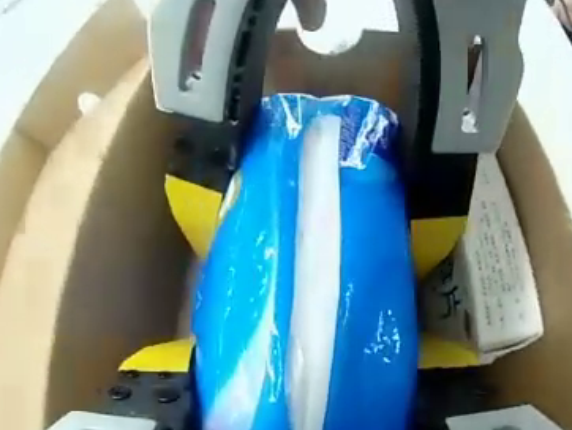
Give me the range from the camera to the soft blue plastic tissue pack near (310, 320). No need to be exact. 8 centimetres
Tell me the depth offset from the point at (406, 405) to the point at (160, 203). No need to be exact. 7 centimetres
Which object, the point at (155, 279) or the point at (370, 182), has more distance to the camera? the point at (155, 279)
How far is the printed paper leaflet near (501, 256) away from the soft blue plastic tissue pack near (310, 320)? No need to be exact. 7 centimetres
Depth check: is the printed paper leaflet near (501, 256) in front of the point at (57, 113) from the camera's point of view? Answer yes or no. yes
distance camera the point at (394, 351)
No need to be exact. 8 centimetres
From the camera's point of view, is the point at (394, 49) more than 30 centimetres away? Answer yes or no. no
